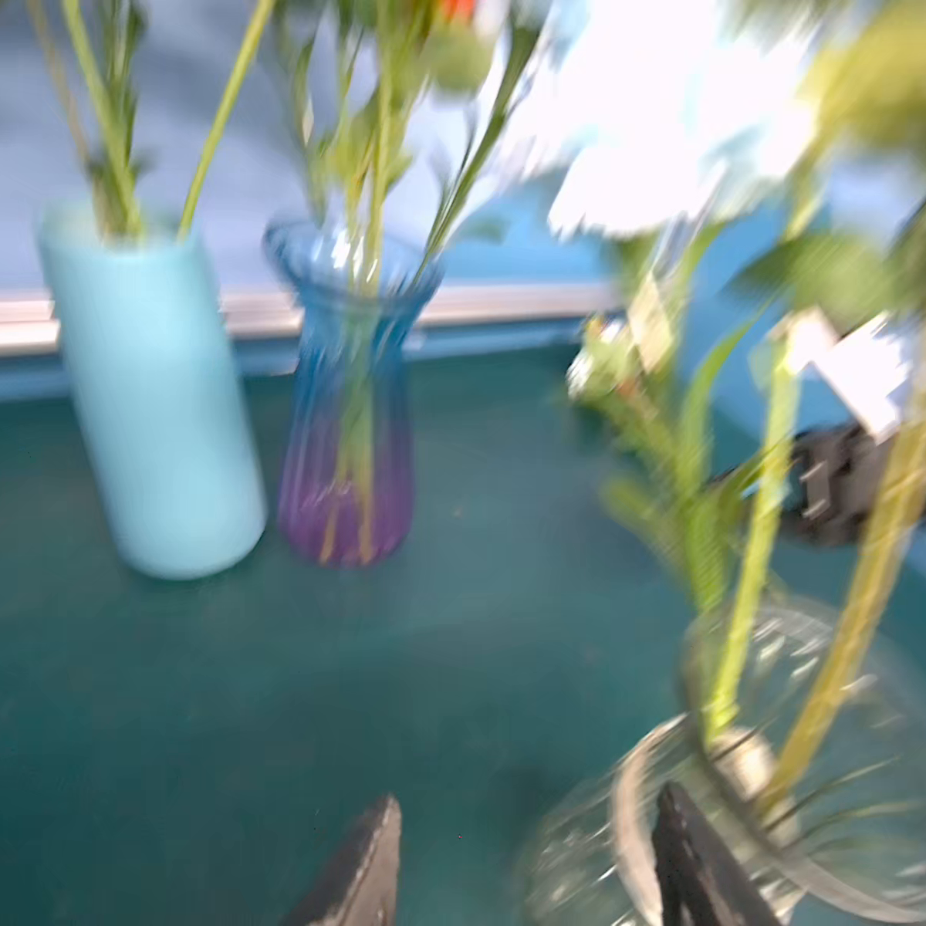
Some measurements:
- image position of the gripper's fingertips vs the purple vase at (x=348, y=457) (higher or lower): lower
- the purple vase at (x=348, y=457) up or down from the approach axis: down
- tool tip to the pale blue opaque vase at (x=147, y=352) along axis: 20.6 cm
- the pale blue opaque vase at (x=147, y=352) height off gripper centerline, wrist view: up 2.9 cm
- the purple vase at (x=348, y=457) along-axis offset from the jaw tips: 25.8 cm
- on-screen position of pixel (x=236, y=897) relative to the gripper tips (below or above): below
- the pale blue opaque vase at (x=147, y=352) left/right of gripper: left
